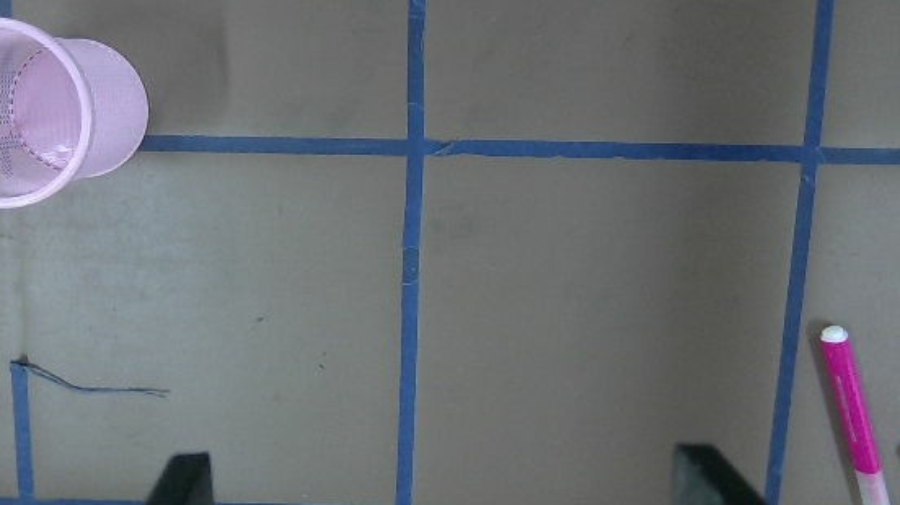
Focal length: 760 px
how far r the fingers from the pen -> The gap from the gripper tips to the pen is around 16.1 inches.
